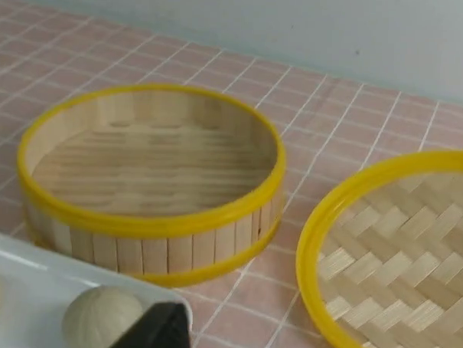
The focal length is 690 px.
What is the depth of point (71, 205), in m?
0.58
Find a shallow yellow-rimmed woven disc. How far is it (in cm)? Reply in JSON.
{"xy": [445, 230], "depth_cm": 58.2}
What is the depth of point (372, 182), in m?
0.62
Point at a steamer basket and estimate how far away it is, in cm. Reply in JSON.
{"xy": [152, 161], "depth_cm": 64.9}
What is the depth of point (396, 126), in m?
0.79
